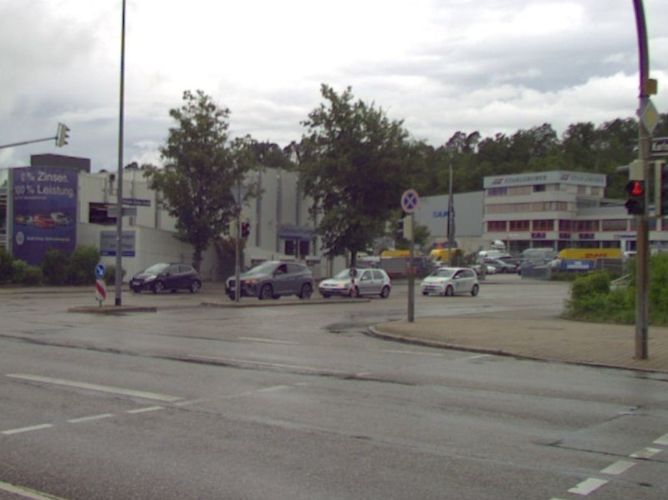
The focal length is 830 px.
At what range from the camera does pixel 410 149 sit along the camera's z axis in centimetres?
5735

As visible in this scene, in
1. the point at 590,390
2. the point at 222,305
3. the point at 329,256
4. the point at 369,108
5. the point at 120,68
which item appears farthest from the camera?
the point at 329,256

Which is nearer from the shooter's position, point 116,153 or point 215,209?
point 116,153

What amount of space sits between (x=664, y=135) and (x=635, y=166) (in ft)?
2.24

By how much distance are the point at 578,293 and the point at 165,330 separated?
14.3m

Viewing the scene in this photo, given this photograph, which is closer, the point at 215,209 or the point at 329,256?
the point at 215,209

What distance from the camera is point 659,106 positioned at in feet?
46.8

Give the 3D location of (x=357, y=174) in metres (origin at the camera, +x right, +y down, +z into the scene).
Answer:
(1.43, -4.97, 57.47)

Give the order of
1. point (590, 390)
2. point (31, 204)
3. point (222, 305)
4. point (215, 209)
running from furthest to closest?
point (215, 209) → point (31, 204) → point (222, 305) → point (590, 390)

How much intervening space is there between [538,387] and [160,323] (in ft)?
39.2

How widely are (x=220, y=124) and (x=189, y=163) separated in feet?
10.8

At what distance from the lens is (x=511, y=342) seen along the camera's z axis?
1616cm

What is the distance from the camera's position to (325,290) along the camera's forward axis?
3896 cm

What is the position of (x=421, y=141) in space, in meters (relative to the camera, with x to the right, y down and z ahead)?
(5.59, -7.04, 57.05)

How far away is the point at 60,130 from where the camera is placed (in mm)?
31302

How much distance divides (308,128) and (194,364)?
45.0 meters

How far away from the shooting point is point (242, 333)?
1771cm

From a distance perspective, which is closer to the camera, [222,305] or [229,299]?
[222,305]

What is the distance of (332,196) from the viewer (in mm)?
60312

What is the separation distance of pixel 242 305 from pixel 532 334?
13.1 metres

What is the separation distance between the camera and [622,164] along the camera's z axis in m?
14.1

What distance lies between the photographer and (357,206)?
58.1m

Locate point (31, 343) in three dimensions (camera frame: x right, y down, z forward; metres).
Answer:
(-5.15, 1.56, 13.64)
